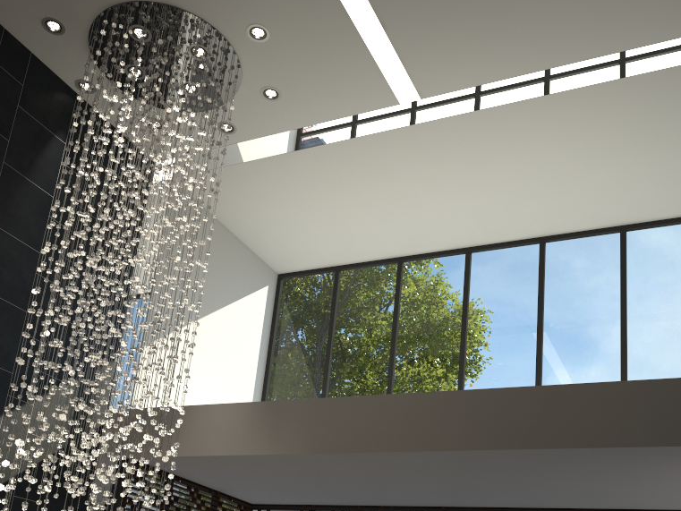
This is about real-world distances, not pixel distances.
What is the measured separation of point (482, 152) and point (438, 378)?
2.56m

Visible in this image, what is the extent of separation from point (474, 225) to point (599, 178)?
1494 millimetres

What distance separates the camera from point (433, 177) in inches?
325

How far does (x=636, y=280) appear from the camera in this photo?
8315 millimetres

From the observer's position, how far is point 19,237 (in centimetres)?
670

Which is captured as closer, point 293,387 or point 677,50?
point 677,50

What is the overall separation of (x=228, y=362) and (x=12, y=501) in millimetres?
3463

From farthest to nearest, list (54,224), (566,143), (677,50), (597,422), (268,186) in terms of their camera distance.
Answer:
(268,186)
(566,143)
(677,50)
(54,224)
(597,422)

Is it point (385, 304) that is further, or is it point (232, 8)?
point (385, 304)

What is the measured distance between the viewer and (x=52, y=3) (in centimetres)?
672

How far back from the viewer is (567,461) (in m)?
5.78

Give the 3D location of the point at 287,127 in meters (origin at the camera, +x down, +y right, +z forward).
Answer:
(-1.18, -0.51, 7.79)

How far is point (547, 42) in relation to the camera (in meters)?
6.54

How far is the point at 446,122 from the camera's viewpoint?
748 cm

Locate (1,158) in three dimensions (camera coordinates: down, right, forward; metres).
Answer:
(-0.78, -2.81, 6.70)

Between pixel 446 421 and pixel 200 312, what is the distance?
3801 millimetres

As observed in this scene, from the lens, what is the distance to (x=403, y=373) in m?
9.01

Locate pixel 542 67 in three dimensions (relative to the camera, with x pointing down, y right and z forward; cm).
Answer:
(-149, 165, 677)

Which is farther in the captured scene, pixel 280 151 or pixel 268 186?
pixel 268 186

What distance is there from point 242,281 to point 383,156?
8.80ft

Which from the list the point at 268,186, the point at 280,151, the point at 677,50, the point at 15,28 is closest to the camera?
the point at 677,50

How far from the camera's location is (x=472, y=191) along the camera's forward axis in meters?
8.39

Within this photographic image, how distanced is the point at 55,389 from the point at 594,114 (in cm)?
509
